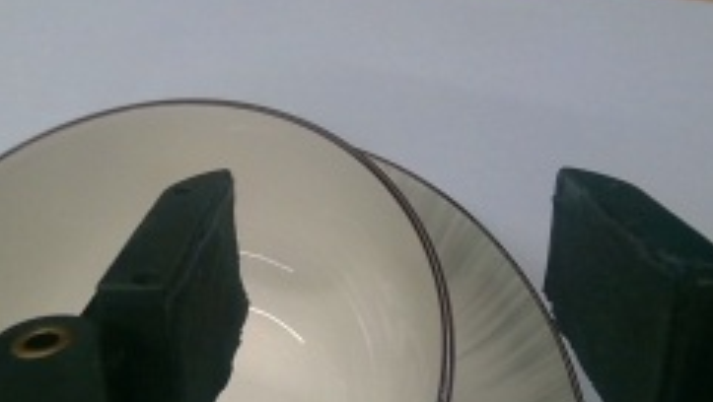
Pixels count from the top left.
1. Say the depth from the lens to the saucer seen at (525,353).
Looks like 15.6 cm.
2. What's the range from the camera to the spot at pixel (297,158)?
It's 14.7 cm away.
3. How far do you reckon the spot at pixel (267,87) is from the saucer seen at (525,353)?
They're about 14.7 cm apart.
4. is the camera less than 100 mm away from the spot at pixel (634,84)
nope
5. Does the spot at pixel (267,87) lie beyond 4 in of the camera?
yep
